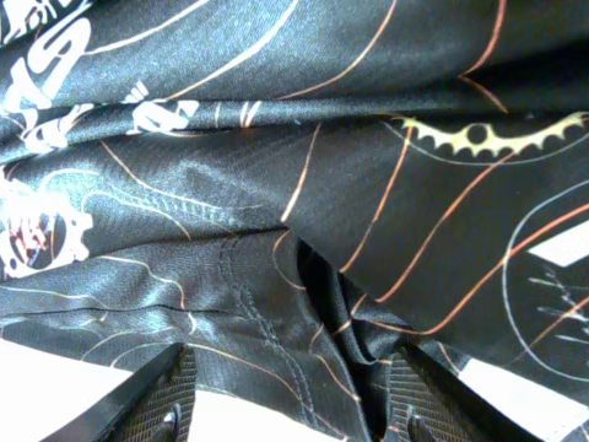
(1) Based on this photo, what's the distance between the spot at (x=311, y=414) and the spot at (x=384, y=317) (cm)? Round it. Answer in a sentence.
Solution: The vector from the spot at (x=311, y=414) to the spot at (x=384, y=317) has a length of 4 cm.
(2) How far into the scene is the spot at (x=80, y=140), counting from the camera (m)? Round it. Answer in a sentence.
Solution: Relative to the camera, the spot at (x=80, y=140) sits at a depth of 0.10 m.
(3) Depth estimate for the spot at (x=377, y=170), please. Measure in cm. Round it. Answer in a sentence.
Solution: Along the camera's viewing axis, the spot at (x=377, y=170) is 7 cm out.
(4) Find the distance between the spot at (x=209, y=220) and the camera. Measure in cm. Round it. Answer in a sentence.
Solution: The spot at (x=209, y=220) appears at a camera distance of 9 cm.
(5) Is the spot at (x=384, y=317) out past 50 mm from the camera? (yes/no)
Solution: yes
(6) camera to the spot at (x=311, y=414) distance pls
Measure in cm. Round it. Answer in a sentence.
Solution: The range from the camera to the spot at (x=311, y=414) is 11 cm.
